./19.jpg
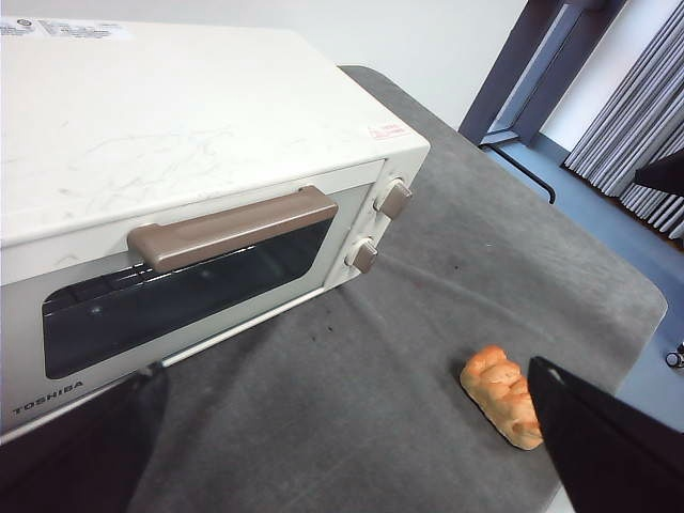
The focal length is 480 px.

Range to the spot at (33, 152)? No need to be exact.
approximately 25 cm
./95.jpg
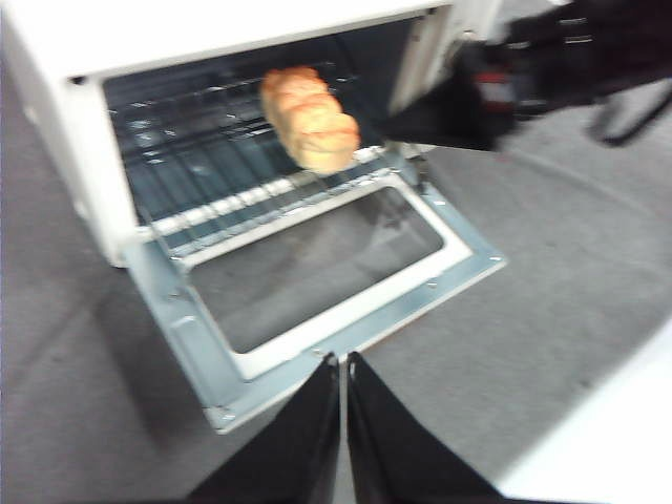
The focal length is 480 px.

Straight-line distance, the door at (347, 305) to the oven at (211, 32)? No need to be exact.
approximately 21 cm
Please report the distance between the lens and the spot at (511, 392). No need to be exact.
approximately 41 cm
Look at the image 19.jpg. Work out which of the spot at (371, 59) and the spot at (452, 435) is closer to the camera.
the spot at (452, 435)
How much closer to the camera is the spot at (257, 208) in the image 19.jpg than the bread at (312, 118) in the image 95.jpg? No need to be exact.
10 cm
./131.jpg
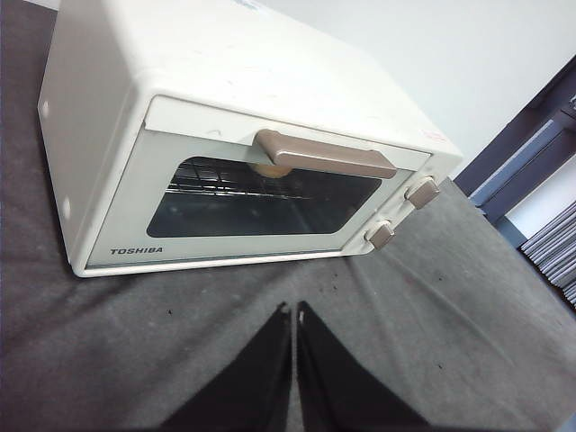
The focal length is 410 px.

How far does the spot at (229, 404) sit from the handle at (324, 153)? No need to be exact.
approximately 24 cm
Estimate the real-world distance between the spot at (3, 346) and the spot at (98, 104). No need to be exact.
approximately 18 cm
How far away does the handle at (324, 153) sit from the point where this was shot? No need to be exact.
approximately 30 cm
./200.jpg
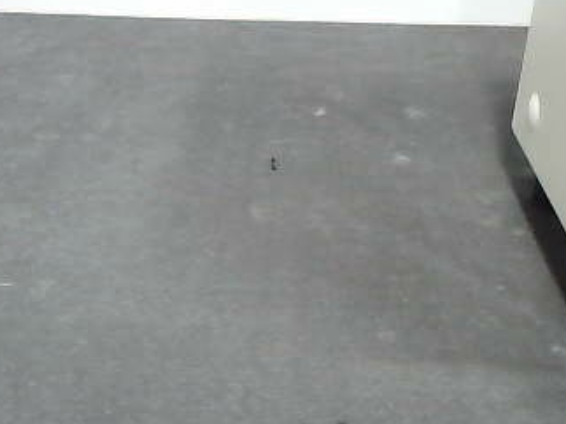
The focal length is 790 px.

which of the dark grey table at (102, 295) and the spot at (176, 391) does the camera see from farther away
the dark grey table at (102, 295)
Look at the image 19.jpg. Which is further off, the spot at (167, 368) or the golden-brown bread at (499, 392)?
the golden-brown bread at (499, 392)
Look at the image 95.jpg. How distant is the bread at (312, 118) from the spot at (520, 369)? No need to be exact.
approximately 28 cm
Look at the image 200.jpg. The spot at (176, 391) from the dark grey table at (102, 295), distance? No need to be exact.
approximately 7 cm
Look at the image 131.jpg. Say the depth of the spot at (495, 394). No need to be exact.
approximately 54 cm
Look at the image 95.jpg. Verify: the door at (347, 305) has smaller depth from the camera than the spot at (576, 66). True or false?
false
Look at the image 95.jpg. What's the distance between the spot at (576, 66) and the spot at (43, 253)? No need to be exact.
approximately 42 cm
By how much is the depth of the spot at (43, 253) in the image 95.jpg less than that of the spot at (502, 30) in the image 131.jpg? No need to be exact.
78 cm
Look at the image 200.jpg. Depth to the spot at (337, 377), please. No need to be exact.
approximately 30 cm
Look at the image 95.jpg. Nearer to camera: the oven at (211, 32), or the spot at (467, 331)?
the oven at (211, 32)
